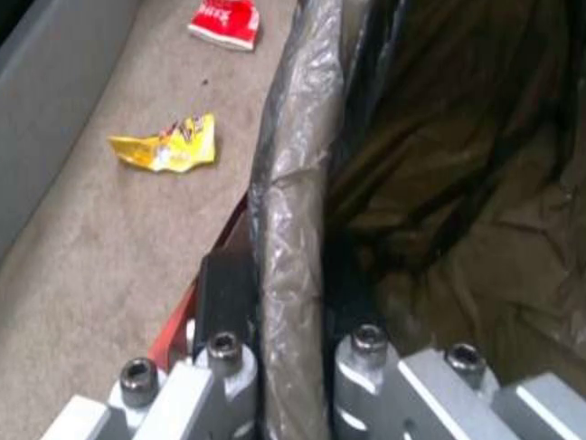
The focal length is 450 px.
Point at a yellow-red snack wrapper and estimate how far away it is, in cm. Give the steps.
Position in the image: (184, 147)
Endpoints: (123, 160), (213, 138)
Size in pixels = √((213 − 123)² + (160 − 138)²) = 93 px
True size ≈ 17.7 cm
Distance from the camera = focal length × true size ÷ size in pixels = 450 × 17.7 ÷ 93 = 85.6 cm
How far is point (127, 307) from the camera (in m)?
0.735
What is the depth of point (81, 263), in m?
0.784
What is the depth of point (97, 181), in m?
0.872
